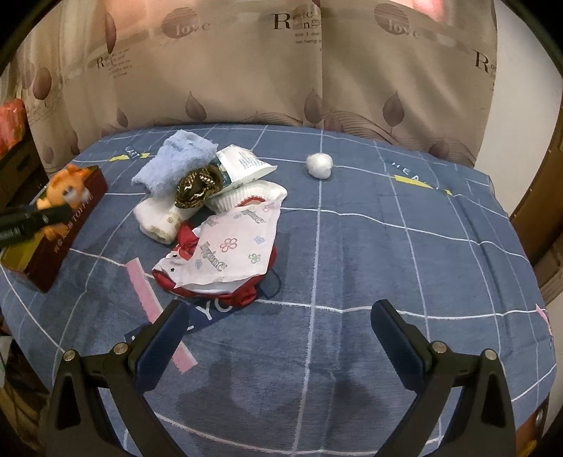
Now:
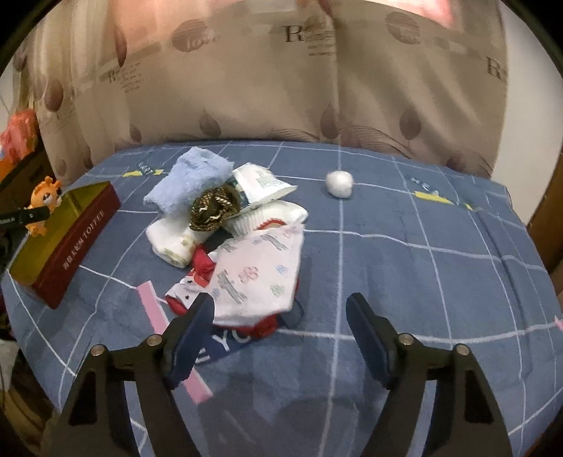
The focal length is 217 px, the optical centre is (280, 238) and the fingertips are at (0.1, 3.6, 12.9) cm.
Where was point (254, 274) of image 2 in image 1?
[234, 244]
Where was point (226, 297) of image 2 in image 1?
[208, 266]
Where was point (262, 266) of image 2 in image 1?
[241, 238]
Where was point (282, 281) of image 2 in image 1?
[259, 250]
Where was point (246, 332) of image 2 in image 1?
[227, 301]
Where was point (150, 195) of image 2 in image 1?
[137, 176]
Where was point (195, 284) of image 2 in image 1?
[180, 258]
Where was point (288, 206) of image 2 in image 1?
[269, 185]
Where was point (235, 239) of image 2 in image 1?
[218, 215]
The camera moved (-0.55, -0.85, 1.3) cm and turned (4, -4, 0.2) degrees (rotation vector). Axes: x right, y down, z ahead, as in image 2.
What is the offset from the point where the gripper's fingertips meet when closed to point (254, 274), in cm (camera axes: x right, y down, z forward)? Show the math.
In image 1: (234, 244)
Lens distortion: small
Without the rotation = (234, 244) rotated by (-4, 4, -0.2) degrees = (250, 259)
Shift in y = 259 − 274 = -15 px
Pixels from centre = 259 − 238 = 21 px
Depth = (focal length × move down − pixels from centre × move ahead) / shift = (217 × (-0.85) − 21 × 1.3) / (-15) = (-184.45 − 27.3) / (-15) = -211.75 / (-15) = 14.1 cm
Right of the camera = (x − centre x) × depth / focal length = (254 − 280) × 14.1 / 217 = -1.7 cm
Down from the camera = (y − centre y) × depth / focal length = (274 − 238) × 14.1 / 217 = 2.3 cm
Offset = (right, down, depth) − fingertips = (-1.7, 2.3, 14.1) − (0.1, 3.6, 12.9) = (-1.8, -1.3, 1.2) cm
Would the fingertips close on that exact spot? maybe
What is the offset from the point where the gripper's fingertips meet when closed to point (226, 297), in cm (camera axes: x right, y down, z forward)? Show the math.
In image 1: (208, 266)
Lens distortion: small
Without the rotation = (208, 266) rotated by (-4, 4, -0.2) degrees = (224, 281)
Shift in y = 281 − 297 = -16 px
Pixels from centre = 281 − 238 = 43 px
Depth = (focal length × move down − pixels from centre × move ahead) / shift = (217 × (-0.85) − 43 × 1.3) / (-16) = (-184.45 − 55.9) / (-16) = -240.35 / (-16) = 15.0 cm
Right of the camera ≈ -3.9 cm
Down from the camera ≈ 4.2 cm
Offset = (right, down, depth) − fingertips = (-3.9, 4.2, 15.0) − (0.1, 3.6, 12.9) = (-4.0, 0.6, 2.1) cm
Would the fingertips close on that exact spot? no
